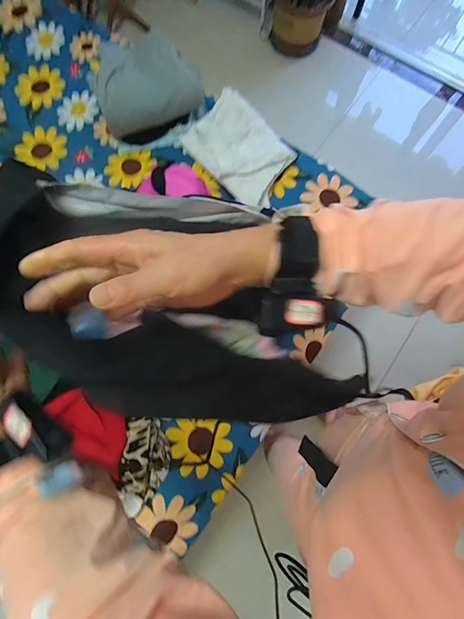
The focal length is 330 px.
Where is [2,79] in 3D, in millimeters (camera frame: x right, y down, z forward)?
(-759, -761, 1099)

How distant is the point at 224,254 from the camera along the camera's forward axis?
253 millimetres

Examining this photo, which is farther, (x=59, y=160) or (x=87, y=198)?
(x=59, y=160)

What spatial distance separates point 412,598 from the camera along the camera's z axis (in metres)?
0.186

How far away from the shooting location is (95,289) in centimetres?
23.2

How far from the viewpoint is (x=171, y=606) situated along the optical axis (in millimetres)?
238

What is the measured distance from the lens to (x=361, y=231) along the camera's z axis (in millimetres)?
262

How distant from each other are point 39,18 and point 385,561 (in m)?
1.712

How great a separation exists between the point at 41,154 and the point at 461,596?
124.5 centimetres

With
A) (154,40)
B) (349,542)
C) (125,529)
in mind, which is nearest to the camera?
(349,542)

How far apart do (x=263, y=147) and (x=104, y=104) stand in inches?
17.84

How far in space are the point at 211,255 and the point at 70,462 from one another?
22.8 centimetres

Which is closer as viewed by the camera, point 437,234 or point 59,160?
point 437,234

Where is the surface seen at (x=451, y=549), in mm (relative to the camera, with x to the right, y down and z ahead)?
(125, 136, 190)

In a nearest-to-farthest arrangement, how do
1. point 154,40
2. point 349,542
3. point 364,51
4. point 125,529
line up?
point 349,542, point 125,529, point 154,40, point 364,51

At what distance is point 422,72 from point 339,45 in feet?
1.860

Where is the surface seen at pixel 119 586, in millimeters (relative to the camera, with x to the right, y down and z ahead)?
(-81, 199, 241)

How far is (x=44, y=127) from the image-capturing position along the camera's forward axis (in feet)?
3.370

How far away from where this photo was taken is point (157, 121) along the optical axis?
0.977 meters

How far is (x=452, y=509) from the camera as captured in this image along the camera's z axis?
0.674 ft

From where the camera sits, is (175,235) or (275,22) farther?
(275,22)

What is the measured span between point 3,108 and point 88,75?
0.286 m

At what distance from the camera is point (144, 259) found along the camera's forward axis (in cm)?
25.0
